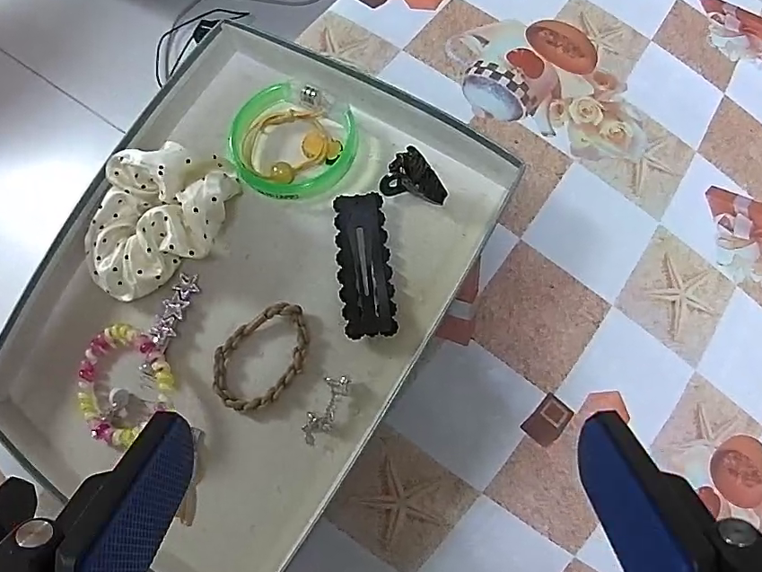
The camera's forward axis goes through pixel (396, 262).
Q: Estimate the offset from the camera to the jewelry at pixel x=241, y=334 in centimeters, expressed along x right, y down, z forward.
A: (-7.9, 3.4, 29.8)
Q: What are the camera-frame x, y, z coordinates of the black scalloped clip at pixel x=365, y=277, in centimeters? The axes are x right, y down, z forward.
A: (-1.0, 0.3, 30.3)
